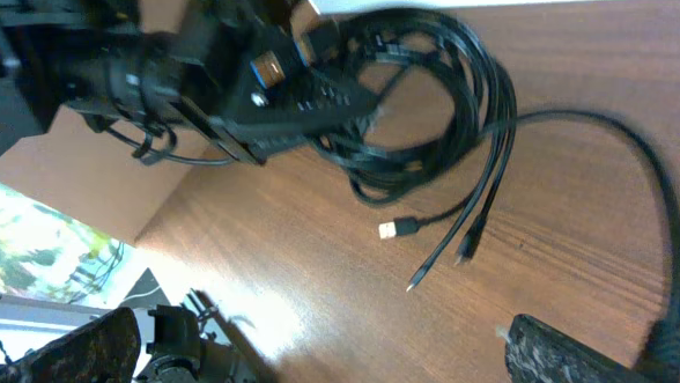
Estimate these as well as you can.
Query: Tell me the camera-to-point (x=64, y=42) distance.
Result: approximately 0.217 metres
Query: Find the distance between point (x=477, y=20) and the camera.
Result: approximately 0.702 metres
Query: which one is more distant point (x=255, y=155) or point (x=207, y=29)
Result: point (x=255, y=155)
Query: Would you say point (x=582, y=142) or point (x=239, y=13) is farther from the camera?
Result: point (x=582, y=142)
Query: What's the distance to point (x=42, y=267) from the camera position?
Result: approximately 2.185 metres
